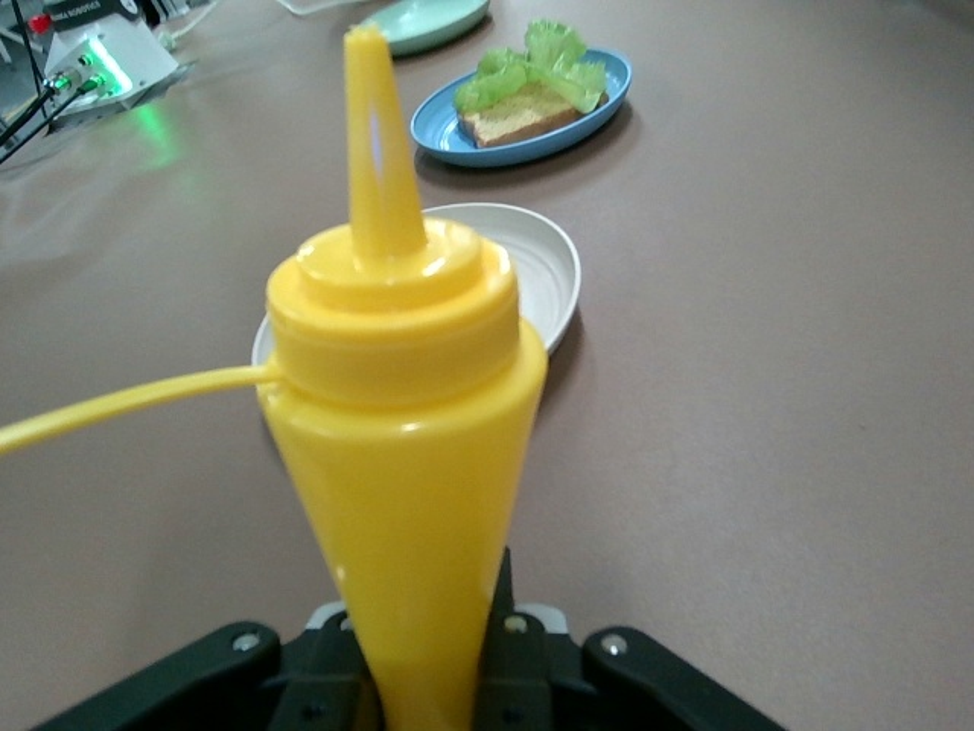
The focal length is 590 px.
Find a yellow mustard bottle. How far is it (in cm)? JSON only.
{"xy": [401, 407], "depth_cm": 8.0}
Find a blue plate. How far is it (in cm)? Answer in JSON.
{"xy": [434, 125], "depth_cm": 54.4}
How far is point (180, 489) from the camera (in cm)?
31.5
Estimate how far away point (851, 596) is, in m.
0.202
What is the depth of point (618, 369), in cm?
30.0
